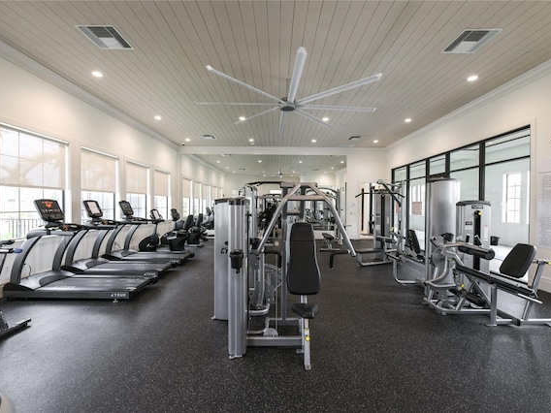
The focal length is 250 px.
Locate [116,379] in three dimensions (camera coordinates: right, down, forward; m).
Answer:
(-1.26, 1.37, 2.03)

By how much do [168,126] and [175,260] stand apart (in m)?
3.82

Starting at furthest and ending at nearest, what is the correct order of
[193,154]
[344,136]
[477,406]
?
[193,154] → [344,136] → [477,406]

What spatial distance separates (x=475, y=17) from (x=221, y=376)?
4424 mm

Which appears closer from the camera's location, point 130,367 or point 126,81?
point 130,367

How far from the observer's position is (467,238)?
3726mm

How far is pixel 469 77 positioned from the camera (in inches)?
162

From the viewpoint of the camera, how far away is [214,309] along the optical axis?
3083 millimetres

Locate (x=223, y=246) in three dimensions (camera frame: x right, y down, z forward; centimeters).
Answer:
(-61, 47, 301)

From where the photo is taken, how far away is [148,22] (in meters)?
2.98

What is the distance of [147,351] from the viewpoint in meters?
2.40

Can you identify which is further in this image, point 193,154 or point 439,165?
point 193,154

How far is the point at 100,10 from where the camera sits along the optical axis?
281cm

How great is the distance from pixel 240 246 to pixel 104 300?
8.28 feet

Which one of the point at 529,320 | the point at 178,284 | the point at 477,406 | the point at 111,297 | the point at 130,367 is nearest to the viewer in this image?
the point at 477,406

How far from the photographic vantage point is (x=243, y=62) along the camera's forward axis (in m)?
3.74

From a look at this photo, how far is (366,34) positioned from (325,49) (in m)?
0.53

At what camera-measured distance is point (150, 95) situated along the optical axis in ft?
16.6

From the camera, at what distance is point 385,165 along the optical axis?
9426 mm

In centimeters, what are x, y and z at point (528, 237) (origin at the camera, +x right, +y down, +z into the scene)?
(417, 50, 416)

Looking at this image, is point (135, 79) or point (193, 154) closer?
point (135, 79)

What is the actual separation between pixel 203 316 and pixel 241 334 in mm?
1012

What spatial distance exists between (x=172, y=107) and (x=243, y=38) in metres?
3.07
